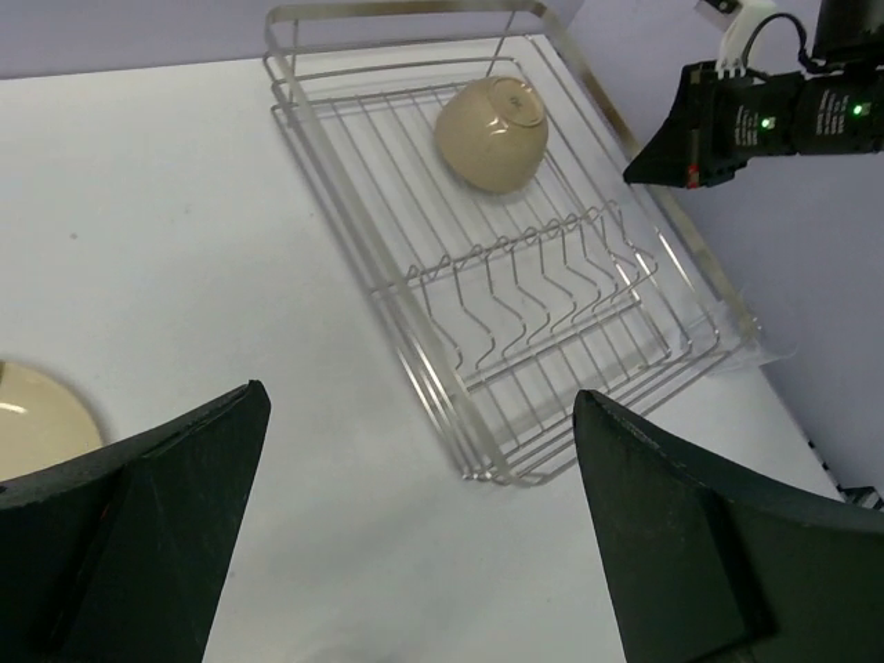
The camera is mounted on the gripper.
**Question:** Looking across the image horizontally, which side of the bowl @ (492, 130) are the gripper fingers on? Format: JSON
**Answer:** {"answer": "left"}

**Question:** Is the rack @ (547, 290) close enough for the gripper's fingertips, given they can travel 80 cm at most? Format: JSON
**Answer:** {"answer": true}

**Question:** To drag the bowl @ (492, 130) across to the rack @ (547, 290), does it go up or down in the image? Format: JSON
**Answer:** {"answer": "down"}

